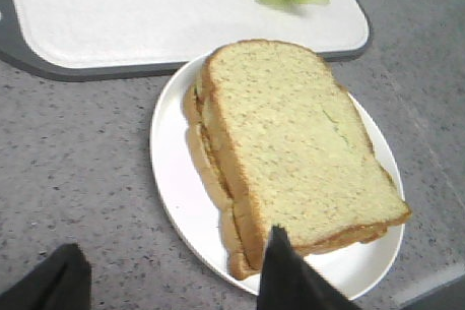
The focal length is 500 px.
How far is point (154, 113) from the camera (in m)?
0.295
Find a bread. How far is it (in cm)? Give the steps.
Location: (279, 142)
Edges: (252, 39), (324, 251)
Apparent size = sqrt((324 - 252)**2 + (251 - 39)**2) = 224 px
True size ~ 14.1 cm
Depth = focal length * true size / apparent size = 500 * 14.1 / 224 = 31.5 cm
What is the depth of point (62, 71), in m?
0.304
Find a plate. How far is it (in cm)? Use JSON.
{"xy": [353, 267], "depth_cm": 31.7}
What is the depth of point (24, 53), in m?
0.300
